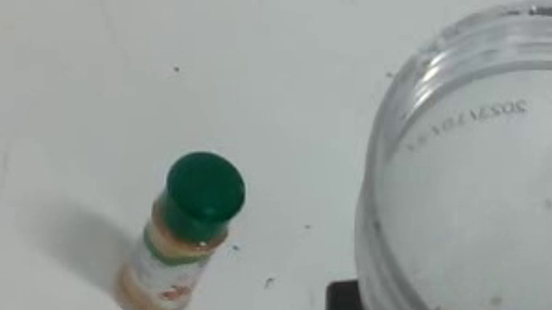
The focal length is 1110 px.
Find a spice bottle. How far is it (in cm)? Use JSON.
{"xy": [200, 198], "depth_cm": 49.6}
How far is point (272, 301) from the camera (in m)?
0.604
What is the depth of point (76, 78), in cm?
63.4
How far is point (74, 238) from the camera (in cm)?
57.7
